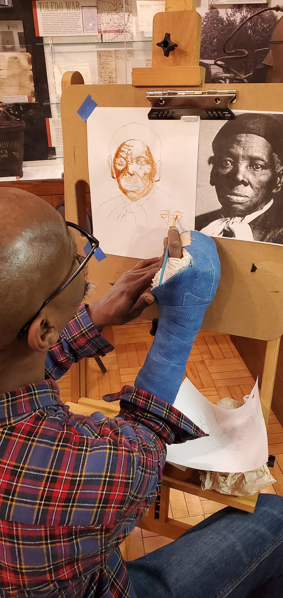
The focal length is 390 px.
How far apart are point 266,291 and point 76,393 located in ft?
2.21

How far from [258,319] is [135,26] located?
1.72 m

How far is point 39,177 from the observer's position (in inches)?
79.5

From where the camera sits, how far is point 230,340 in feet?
7.38

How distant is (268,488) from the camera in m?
1.42

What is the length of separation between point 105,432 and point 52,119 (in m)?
1.95

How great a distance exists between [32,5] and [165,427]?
2.07m

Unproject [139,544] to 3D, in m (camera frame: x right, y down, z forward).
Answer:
(-0.01, 0.80, 1.28)

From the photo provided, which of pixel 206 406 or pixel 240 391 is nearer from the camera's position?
pixel 206 406

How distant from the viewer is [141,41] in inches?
76.0

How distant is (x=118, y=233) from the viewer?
1.03 meters

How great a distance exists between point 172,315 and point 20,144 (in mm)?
1621

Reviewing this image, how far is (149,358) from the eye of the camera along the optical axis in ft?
2.64

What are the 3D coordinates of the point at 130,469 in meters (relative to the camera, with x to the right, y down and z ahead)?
(-0.01, 0.24, 0.55)

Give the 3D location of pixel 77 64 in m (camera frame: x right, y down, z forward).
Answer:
(-0.33, -1.20, 2.01)

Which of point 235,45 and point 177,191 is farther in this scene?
point 235,45

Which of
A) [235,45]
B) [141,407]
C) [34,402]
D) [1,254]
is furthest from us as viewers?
[235,45]

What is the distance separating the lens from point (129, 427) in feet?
2.06

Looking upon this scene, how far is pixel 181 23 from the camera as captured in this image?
2.57ft

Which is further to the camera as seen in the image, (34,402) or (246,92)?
(246,92)

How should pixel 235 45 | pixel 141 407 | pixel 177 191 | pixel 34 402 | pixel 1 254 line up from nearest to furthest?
pixel 1 254, pixel 34 402, pixel 141 407, pixel 177 191, pixel 235 45

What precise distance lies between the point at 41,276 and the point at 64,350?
39 cm

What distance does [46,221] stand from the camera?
0.51 m
